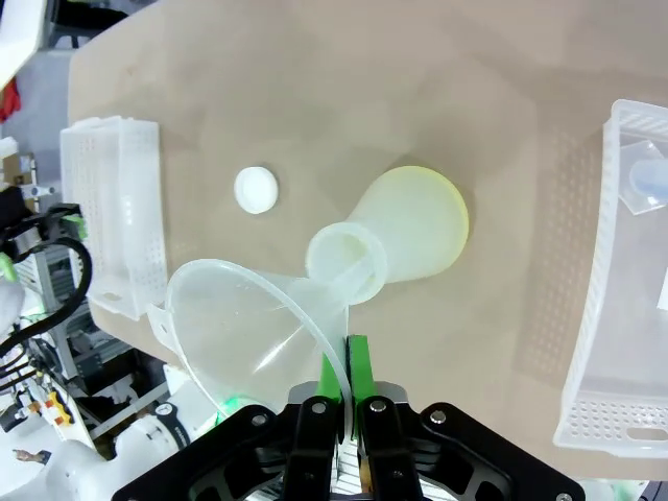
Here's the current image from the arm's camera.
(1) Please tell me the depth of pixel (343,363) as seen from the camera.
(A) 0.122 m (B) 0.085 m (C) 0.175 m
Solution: (A)
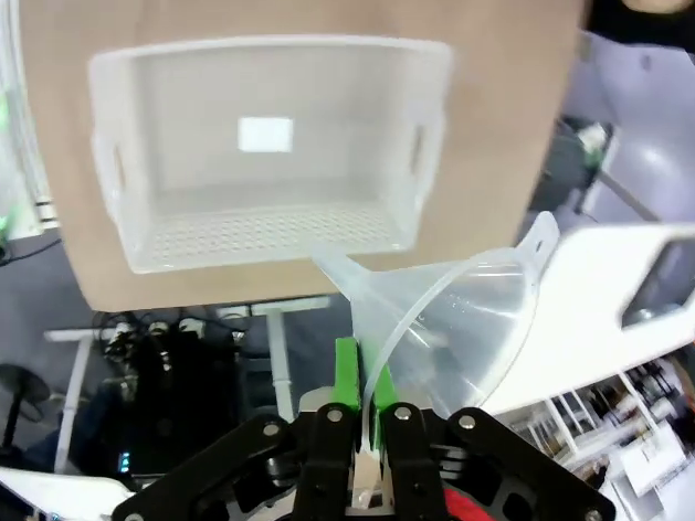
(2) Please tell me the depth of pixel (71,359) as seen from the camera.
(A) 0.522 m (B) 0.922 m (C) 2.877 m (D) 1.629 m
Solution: (D)
